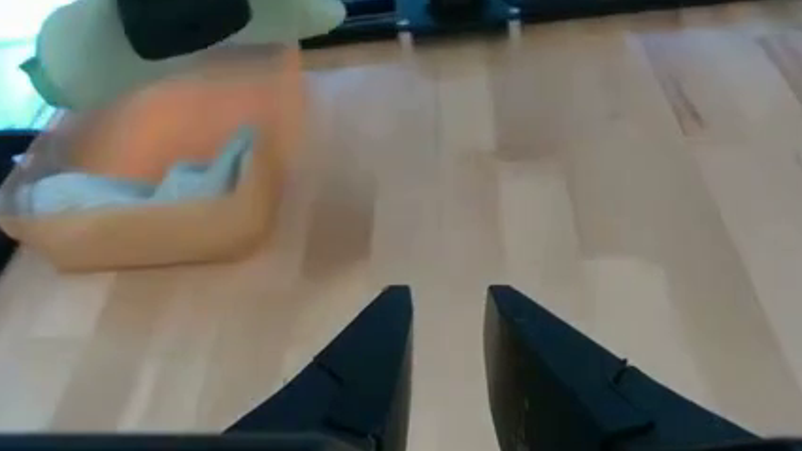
How far is the light grey towel located at (153, 185) displaced sideways from the gripper fingers? (Unit: millimetres)
186 to the left
Please find the distance between the basket located at (144, 227) and the gripper's fingertips. (Unit: millimetres)
353
